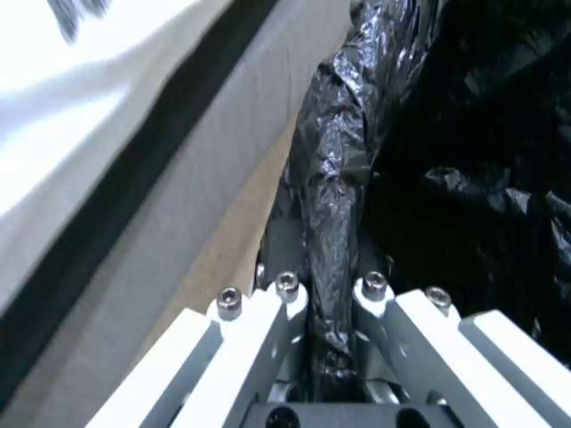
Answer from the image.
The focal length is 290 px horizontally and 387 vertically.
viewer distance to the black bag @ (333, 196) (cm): 10
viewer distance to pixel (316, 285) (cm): 10
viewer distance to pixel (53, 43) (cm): 17
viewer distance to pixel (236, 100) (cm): 44
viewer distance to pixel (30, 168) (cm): 17
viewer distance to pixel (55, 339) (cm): 30
